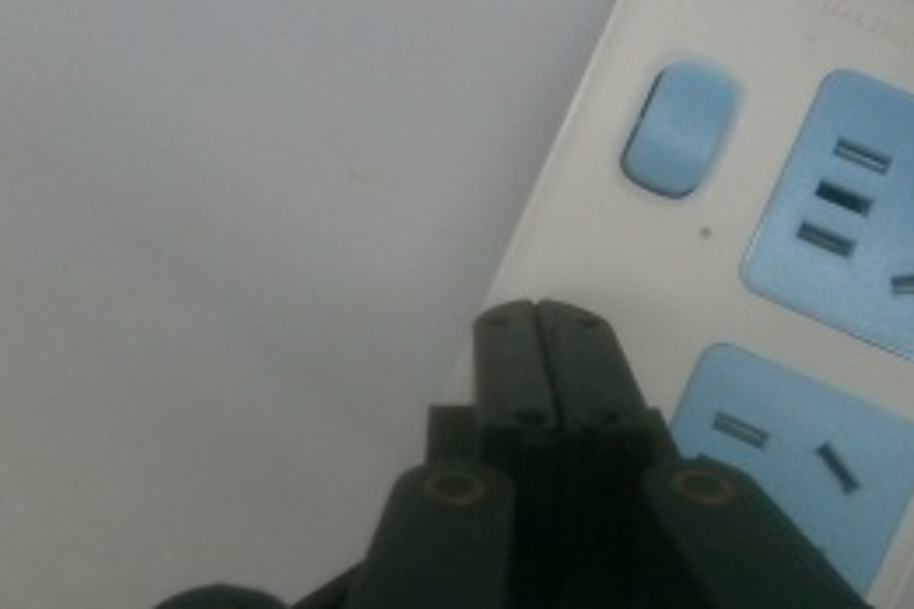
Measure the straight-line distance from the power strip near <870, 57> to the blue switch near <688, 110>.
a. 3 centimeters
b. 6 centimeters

a

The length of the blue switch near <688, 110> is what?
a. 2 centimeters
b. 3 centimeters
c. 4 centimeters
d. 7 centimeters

a

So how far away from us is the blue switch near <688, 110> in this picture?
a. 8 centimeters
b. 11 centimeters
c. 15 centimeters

b

